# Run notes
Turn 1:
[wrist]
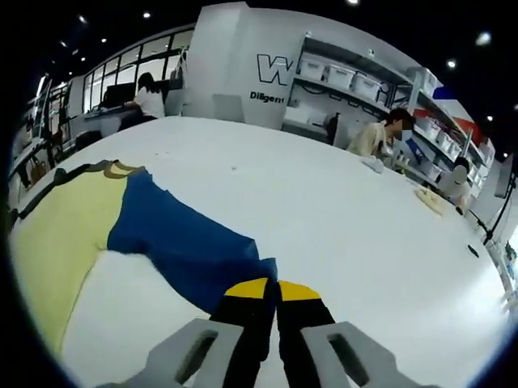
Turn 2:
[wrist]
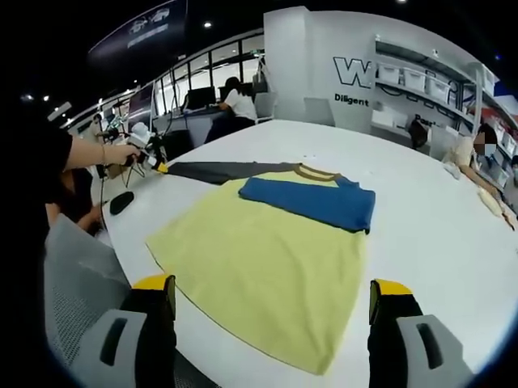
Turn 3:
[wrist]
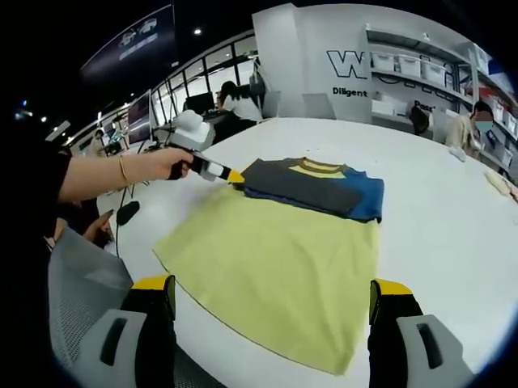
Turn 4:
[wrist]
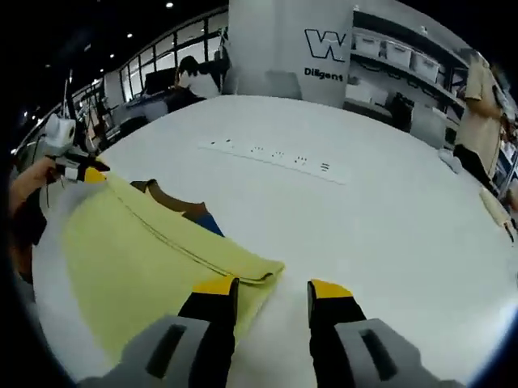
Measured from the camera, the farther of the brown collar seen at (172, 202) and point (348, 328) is the brown collar seen at (172, 202).
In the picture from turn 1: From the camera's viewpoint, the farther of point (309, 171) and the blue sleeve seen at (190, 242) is point (309, 171).
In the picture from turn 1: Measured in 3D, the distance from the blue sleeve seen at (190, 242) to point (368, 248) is 26.7 cm.
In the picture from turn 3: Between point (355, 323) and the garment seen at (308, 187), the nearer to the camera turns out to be point (355, 323).
